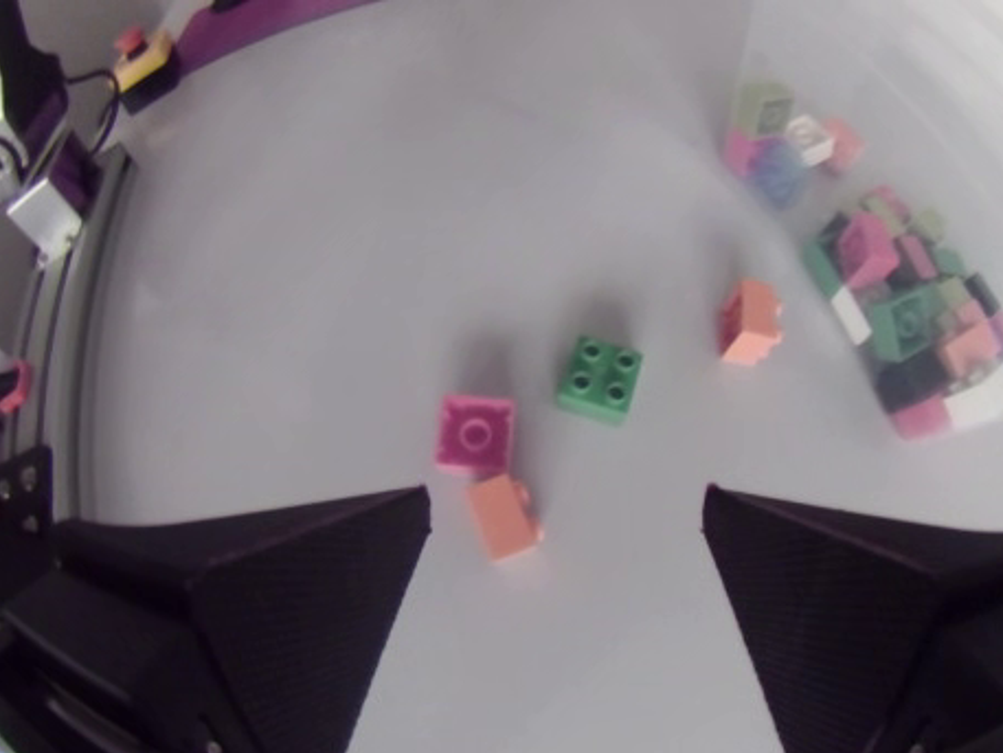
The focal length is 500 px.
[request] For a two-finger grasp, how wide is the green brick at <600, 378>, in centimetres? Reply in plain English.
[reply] The width of the green brick at <600, 378> is 3.2cm.
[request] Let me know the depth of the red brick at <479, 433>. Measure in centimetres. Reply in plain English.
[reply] The distance from the camera to the red brick at <479, 433> is 21.3cm.
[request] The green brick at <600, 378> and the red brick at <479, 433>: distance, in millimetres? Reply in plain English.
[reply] From the green brick at <600, 378> to the red brick at <479, 433> it is 59mm.
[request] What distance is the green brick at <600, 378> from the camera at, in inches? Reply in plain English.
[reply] The distance between the lens and the green brick at <600, 378> is 8.9in.
